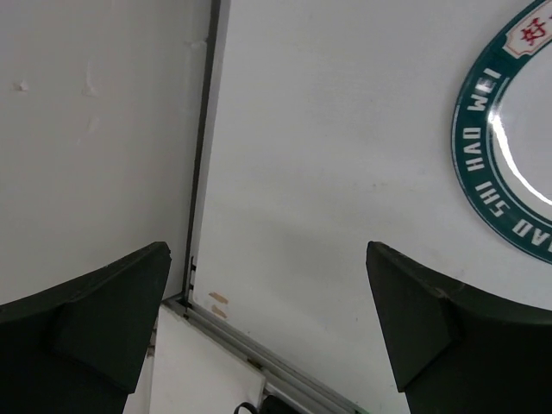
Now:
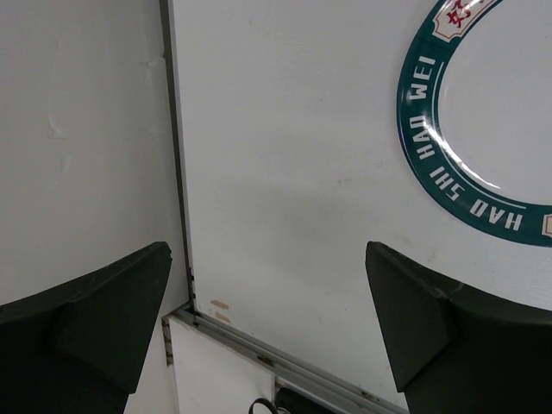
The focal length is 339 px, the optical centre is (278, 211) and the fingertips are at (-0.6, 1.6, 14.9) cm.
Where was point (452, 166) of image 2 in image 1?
[499, 183]
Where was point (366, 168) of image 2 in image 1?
[406, 174]
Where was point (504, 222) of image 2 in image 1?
[548, 246]
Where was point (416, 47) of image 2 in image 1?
[483, 59]
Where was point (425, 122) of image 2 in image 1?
[479, 134]
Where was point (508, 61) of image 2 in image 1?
out of view
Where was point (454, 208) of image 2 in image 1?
[496, 224]
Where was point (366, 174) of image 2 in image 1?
[405, 181]
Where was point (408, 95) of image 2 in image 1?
[466, 105]
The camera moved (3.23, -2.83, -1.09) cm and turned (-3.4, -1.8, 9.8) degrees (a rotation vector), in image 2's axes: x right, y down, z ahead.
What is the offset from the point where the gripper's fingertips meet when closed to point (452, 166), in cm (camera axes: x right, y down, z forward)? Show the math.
In image 1: (499, 183)
Lens distortion: small
With the camera's turn undone = (499, 183) rotated by (3.4, 1.8, -9.8) degrees = (507, 122)
Disparity in x = 507 − 452 = 55 px
Pixels from centre = 507 − 278 = 229 px
Depth = (focal length × move right − pixels from centre × move ahead) ÷ disparity = (339 × 3.23 − 229 × (-1.09)) ÷ 55 = (1094.97 − (-249.61)) ÷ 55 = 1344.58 ÷ 55 = 24.4 cm
Right of the camera ≈ 12.7 cm
Down from the camera ≈ -3.3 cm
From the fingertips = (right, down, depth) − fingertips = (12.7, -3.3, 24.4) − (-0.6, 1.6, 14.9) = (13.3, -4.9, 9.5) cm
Between the fingers? no
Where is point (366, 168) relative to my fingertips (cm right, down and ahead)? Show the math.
In image 1: (406, 174)
Lens distortion: small
With the camera's turn undone = (406, 174) rotated by (3.4, 1.8, -9.8) degrees = (410, 130)
Disparity in x = 410 − 366 = 44 px
Pixels from centre = 410 − 278 = 132 px
Depth = (focal length × move right − pixels from centre × move ahead) ÷ disparity = (339 × 3.23 − 132 × (-1.09)) ÷ 44 = (1094.97 − (-143.88)) ÷ 44 = 1238.85 ÷ 44 = 28.2 cm
Right of the camera = (x − centre x) × depth ÷ focal length = (366 − 278) × 28.2 ÷ 339 = 7.3 cm
Down from the camera = (y − centre y) × depth ÷ focal length = (168 − 211) × 28.2 ÷ 339 = -3.6 cm
From the fingertips = (right, down, depth) − fingertips = (7.3, -3.6, 28.2) − (-0.6, 1.6, 14.9) = (7.9, -5.2, 13.3) cm
Between the fingers? no
